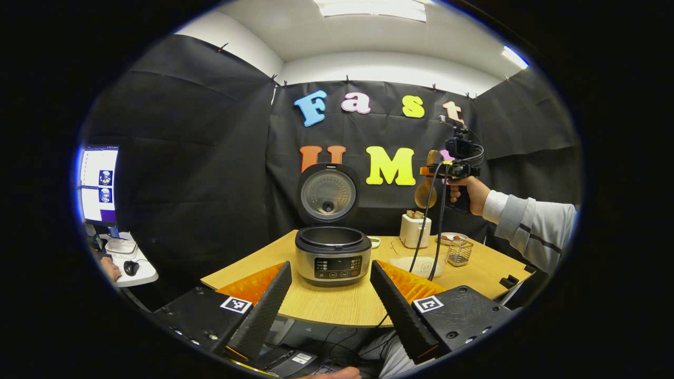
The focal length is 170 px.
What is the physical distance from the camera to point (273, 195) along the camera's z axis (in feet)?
3.782

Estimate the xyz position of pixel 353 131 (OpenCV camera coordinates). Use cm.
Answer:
(11.9, -48.6, 112.6)

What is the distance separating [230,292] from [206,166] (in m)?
0.938

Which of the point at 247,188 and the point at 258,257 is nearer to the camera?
the point at 258,257

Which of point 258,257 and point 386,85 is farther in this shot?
point 386,85

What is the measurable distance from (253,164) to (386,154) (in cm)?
91.6

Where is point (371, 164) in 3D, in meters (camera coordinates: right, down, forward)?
(0.239, -0.206, 1.111)

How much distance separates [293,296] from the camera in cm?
33.8

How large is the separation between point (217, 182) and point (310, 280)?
80.2 cm

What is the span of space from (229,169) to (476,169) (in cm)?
113.8

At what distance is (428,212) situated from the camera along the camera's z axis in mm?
1054

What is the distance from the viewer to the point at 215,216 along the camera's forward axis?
0.771 meters

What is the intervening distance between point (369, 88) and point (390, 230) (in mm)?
1257

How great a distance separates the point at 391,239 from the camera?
881 millimetres

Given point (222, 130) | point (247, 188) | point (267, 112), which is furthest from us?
point (267, 112)

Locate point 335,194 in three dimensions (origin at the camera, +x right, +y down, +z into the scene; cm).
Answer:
(-0.4, 1.4, 59.7)

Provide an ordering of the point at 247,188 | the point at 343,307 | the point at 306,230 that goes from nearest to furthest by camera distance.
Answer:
the point at 343,307
the point at 306,230
the point at 247,188

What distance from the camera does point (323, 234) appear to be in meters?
0.536

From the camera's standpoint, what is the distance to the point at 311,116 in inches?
45.27

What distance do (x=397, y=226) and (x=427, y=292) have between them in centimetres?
107.7

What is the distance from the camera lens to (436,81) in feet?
3.482

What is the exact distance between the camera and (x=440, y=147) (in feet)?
3.426

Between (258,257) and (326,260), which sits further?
(258,257)
